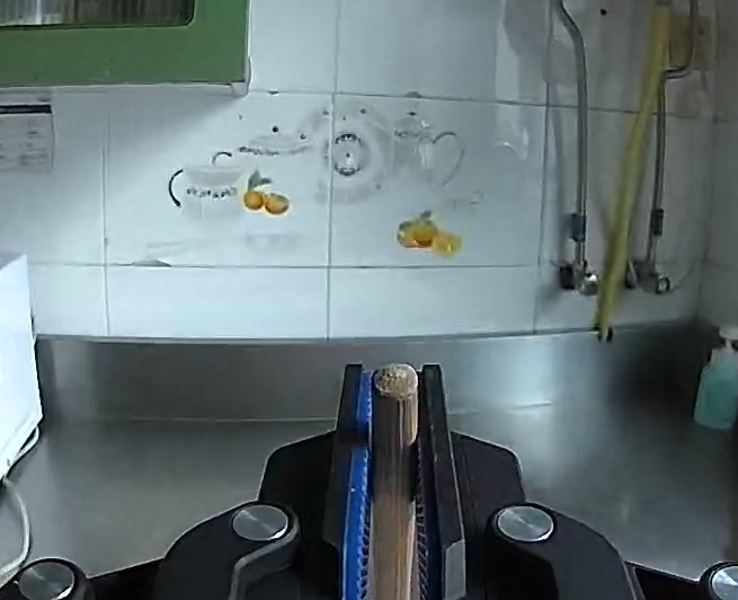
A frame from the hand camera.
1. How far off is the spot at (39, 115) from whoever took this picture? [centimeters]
Around 89.1 cm
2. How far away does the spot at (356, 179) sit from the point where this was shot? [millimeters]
Around 998 mm
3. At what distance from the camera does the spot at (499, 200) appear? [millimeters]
Around 1042 mm
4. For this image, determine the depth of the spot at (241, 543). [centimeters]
Around 7.7 cm
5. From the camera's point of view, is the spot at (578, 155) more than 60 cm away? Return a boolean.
True
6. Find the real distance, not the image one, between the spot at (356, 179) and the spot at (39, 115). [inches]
Around 18.7 in
